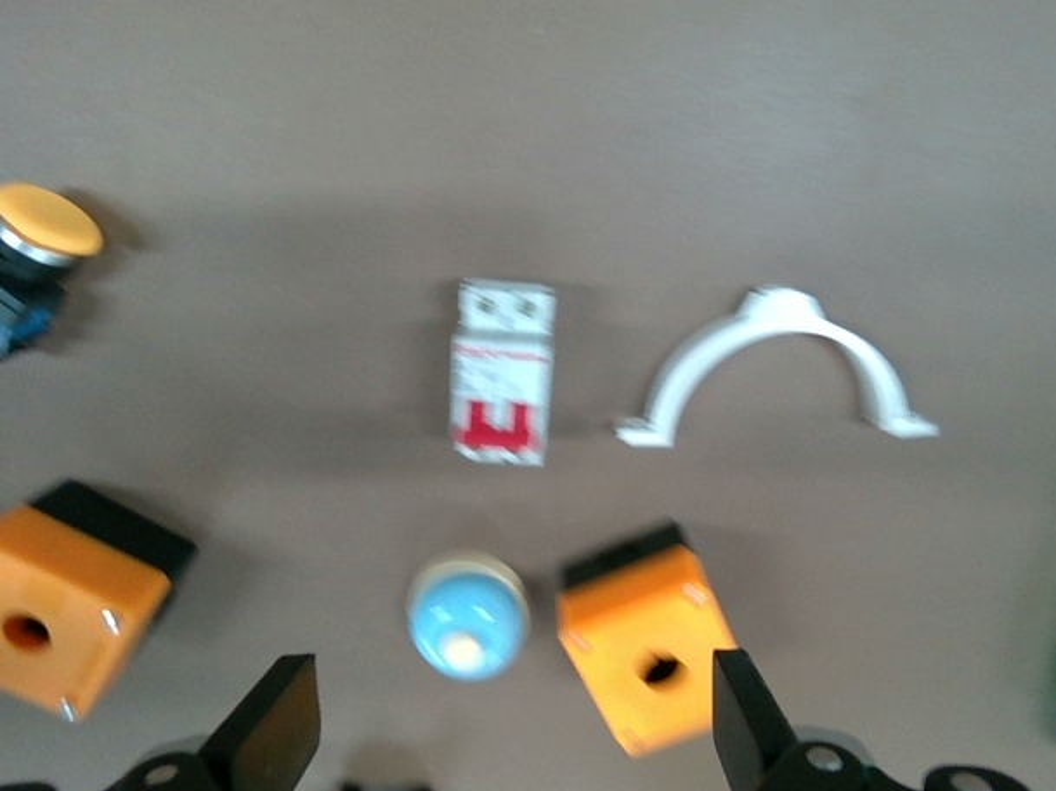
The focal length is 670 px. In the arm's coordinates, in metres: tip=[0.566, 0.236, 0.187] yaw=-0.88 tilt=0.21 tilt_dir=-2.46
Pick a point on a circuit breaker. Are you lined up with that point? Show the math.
Circuit breaker: at (503, 370)
Spot straight below the gripper: (530, 465)
Offset right in the picture ≈ -0.010 m
Offset up in the picture ≈ 0.042 m
Picture right, in the arm's axes = (cos(yaw), sin(yaw)) = (cos(-0.88), sin(-0.88)) = (0.637, -0.771)
Picture up, in the arm's axes = (-sin(yaw), cos(yaw)) = (0.771, 0.637)
Move = offset right × picture right + offset up × picture up = -0.010 × (0.637, -0.771) + 0.042 × (0.771, 0.637) = (0.026, 0.034) m
New position = tip + move = (0.566, 0.236) + (0.026, 0.034) = (0.592, 0.270) m
Distance to move = √(0.026² + 0.034²) = 0.043 m
Lined up (within 0.02 m)? 0.043 ≥ 0.02, so no
